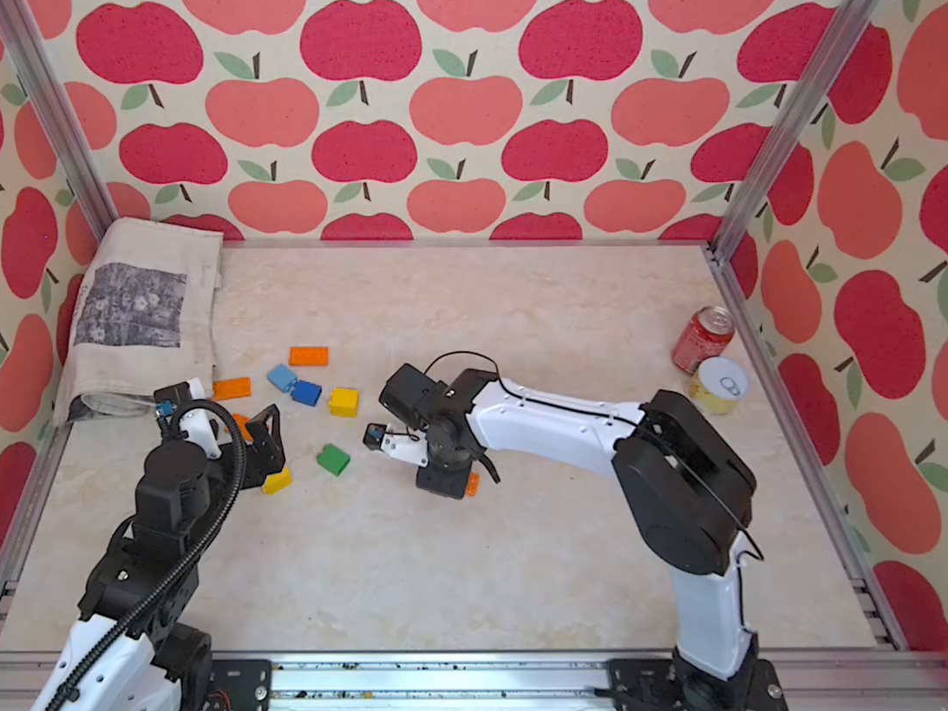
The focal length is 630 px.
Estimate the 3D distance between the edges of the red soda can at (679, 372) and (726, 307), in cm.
12.7
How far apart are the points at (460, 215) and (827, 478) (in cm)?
73.6
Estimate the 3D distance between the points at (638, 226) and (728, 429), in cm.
44.0
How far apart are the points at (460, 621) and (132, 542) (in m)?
0.432
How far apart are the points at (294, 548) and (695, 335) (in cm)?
67.5
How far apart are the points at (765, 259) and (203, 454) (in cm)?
103.9
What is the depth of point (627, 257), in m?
1.228
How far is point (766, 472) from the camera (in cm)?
93.3
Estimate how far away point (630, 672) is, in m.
0.762
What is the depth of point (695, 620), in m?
0.606
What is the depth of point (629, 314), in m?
1.130
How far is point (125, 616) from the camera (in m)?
0.536
